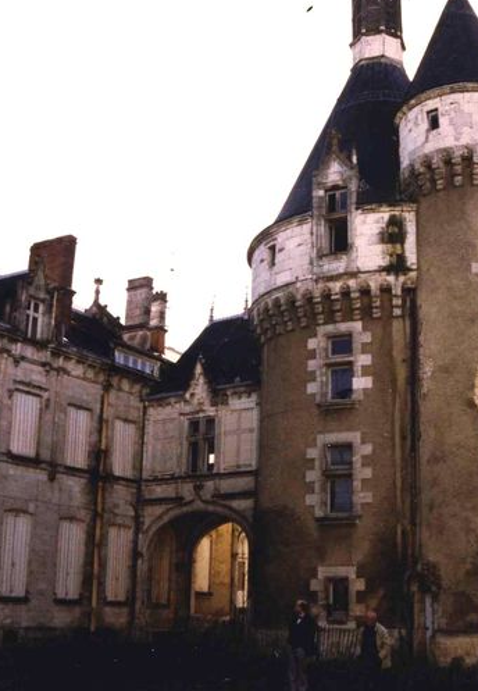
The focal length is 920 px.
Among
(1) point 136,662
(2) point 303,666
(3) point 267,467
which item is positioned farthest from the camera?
(3) point 267,467

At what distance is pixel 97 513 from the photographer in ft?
103

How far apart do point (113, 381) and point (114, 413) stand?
114 cm

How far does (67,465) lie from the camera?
30.8 meters

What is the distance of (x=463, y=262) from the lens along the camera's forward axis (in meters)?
26.1

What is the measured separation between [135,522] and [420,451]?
471 inches

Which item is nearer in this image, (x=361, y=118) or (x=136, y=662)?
(x=136, y=662)

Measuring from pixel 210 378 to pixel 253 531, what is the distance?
235 inches

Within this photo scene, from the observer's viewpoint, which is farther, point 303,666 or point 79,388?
point 79,388

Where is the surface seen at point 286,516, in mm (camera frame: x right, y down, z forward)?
(1431, 5104, 27298)

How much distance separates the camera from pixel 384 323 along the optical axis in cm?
2696

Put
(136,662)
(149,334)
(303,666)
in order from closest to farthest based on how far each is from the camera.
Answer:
1. (303,666)
2. (136,662)
3. (149,334)

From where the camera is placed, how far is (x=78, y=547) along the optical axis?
30.7 meters

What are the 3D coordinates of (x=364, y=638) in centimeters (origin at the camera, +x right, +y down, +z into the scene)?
(239, 558, 1730)

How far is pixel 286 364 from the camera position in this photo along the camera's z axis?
2865cm

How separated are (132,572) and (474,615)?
1345cm

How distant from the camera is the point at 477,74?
2772 centimetres

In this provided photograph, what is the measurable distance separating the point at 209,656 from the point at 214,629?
6.77 meters

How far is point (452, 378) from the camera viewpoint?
2524 centimetres

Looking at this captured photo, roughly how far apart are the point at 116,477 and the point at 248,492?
5.32 m

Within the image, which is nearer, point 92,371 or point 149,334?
point 92,371

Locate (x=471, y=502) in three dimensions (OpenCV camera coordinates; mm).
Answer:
(6150, 4150, 24000)

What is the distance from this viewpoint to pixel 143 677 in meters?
21.1
